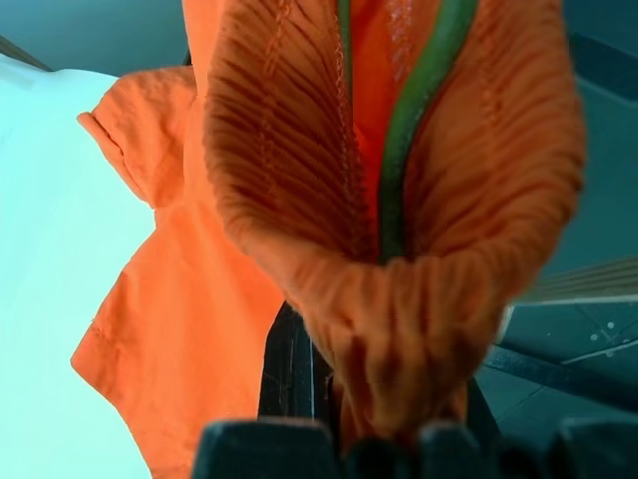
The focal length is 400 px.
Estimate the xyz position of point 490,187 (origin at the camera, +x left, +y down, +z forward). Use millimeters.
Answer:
(-34, -10, 76)

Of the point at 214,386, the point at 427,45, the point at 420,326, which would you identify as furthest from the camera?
the point at 214,386

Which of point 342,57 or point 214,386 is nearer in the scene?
point 342,57

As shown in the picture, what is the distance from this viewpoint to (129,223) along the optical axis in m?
0.317

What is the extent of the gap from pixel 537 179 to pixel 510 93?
18mm

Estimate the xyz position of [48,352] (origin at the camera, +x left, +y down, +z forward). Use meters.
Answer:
(0.210, 0.090, 0.309)

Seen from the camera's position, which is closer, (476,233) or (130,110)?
(476,233)

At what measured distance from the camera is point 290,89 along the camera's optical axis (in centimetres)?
8.8

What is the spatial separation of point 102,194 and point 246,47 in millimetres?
295

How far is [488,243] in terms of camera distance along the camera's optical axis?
70 millimetres

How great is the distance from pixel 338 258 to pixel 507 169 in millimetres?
36

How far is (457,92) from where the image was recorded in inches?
3.21

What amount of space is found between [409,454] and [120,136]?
293mm

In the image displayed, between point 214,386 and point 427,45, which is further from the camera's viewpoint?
point 214,386

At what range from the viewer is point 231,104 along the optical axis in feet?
0.266

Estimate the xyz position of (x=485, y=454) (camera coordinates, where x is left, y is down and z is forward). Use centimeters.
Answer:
(-2.1, 2.6, 4.8)

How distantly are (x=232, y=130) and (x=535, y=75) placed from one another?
2.27 inches

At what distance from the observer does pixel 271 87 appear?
86 millimetres

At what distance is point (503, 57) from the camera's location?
2.97 inches

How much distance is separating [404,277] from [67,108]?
407 mm

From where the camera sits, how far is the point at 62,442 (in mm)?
290

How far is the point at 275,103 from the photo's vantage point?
0.086 meters

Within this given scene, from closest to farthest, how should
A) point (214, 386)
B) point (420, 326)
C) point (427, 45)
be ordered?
point (420, 326) < point (427, 45) < point (214, 386)
